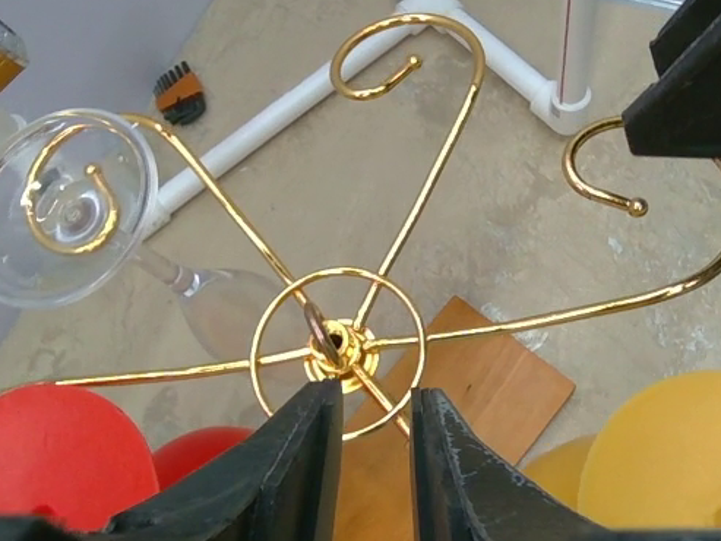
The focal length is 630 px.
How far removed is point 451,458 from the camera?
0.297 feet

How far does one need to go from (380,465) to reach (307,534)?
1.257ft

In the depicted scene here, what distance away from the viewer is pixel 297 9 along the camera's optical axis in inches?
27.10

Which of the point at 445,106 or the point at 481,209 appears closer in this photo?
the point at 481,209

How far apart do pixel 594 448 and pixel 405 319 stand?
1.258 feet

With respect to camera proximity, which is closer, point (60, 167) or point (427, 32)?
point (60, 167)

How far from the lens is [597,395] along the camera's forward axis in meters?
0.475

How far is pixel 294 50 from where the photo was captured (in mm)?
667

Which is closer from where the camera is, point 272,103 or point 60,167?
point 60,167

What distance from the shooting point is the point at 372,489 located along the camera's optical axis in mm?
469

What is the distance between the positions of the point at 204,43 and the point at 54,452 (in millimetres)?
606

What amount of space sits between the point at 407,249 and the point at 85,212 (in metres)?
0.367

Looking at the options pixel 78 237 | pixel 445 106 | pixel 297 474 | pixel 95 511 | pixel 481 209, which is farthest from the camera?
pixel 445 106

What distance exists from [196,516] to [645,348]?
1.566 feet

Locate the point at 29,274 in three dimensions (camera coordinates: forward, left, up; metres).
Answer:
(0.207, 0.104, -0.001)

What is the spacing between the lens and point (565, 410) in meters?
0.476

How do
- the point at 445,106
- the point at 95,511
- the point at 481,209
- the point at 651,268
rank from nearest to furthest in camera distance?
the point at 95,511
the point at 651,268
the point at 481,209
the point at 445,106

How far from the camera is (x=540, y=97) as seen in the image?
1.789 feet

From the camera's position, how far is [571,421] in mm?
472

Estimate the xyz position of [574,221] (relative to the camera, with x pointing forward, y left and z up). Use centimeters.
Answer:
(53.1, -18.5, 4.2)

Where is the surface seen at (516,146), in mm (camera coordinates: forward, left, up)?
(569, -144, 113)

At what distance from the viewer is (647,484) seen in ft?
0.475

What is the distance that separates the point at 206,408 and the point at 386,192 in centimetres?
24.8
